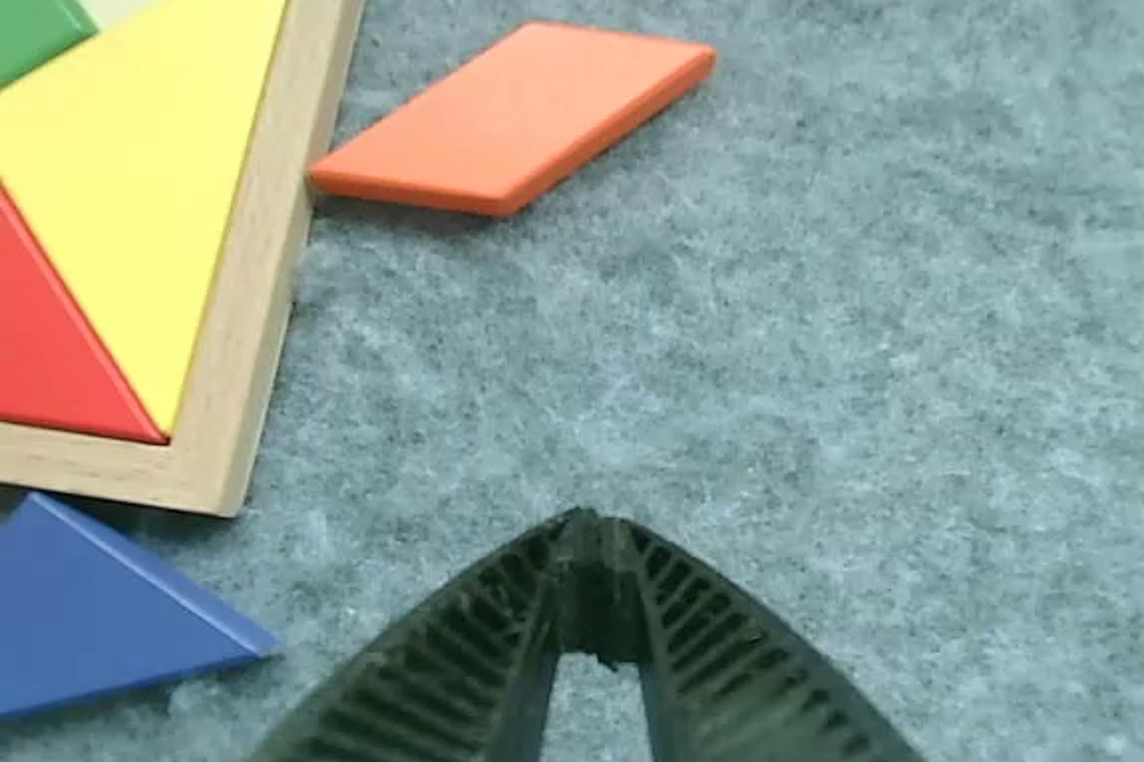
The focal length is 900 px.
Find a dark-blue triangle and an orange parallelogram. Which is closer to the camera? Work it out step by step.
Dark-blue triangle: at (100, 615), depth ≈ 13.8 cm
Orange parallelogram: at (514, 112), depth ≈ 15.8 cm
Compare the depths: 13.8 < 15.8
Closer to the camera: dark-blue triangle
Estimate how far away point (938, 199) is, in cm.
16.8
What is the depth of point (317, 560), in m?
0.150
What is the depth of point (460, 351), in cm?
15.9
